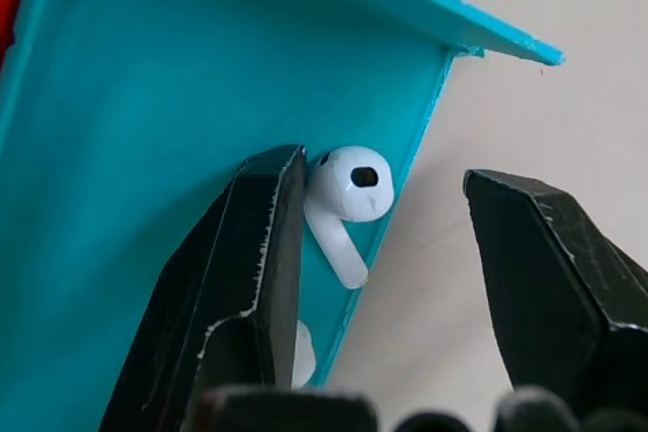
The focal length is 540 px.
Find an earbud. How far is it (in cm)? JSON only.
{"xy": [350, 187], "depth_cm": 10.0}
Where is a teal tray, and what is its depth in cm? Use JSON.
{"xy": [198, 30], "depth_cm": 9.0}
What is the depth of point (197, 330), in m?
0.059
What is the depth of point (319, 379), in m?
0.122
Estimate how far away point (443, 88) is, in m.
0.116
